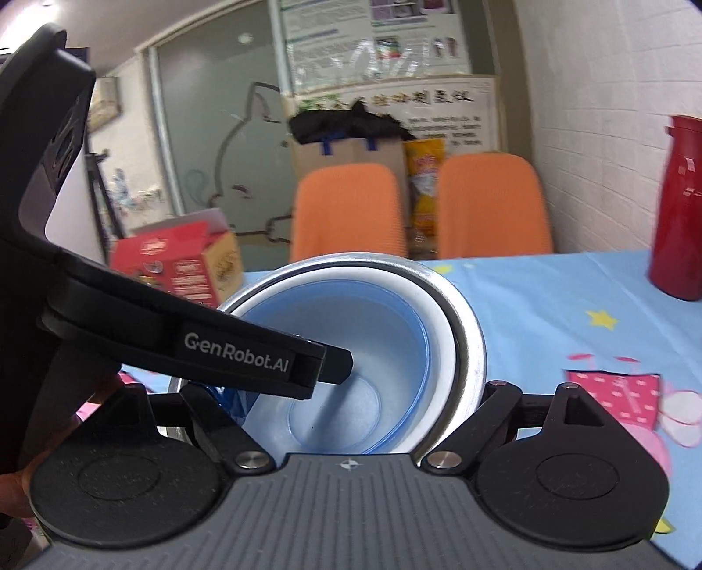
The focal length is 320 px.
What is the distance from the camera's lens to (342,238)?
40.00 inches

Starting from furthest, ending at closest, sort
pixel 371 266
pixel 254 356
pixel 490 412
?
1. pixel 371 266
2. pixel 254 356
3. pixel 490 412

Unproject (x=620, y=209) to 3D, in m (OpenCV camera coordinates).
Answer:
(0.701, -0.196, 0.623)

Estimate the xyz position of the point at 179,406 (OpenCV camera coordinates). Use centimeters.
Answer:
(-5.0, 3.5, 8.1)

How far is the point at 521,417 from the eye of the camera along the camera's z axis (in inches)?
3.23

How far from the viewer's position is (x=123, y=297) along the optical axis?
68 millimetres

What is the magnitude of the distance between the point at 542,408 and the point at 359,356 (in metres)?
0.095

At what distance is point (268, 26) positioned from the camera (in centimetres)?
115.3

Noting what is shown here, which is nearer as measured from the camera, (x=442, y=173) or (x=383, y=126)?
(x=442, y=173)

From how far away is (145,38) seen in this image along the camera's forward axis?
3.861 feet

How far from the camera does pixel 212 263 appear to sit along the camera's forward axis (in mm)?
499

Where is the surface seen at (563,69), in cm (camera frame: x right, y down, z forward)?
(70.0, -71.0, 73.3)

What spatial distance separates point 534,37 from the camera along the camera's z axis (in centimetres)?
84.8

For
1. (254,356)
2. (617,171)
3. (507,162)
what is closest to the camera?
(254,356)

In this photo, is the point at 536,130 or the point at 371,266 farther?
the point at 536,130

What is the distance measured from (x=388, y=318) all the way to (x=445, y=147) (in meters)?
1.360

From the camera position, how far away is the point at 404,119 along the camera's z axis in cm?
127.3

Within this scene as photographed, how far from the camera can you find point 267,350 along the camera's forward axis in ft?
0.331

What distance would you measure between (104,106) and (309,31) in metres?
1.321

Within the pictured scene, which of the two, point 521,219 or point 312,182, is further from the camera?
point 312,182

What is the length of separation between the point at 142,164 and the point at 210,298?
5.561 feet

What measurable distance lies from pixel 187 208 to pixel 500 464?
196.5cm

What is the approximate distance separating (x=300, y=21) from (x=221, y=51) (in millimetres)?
446
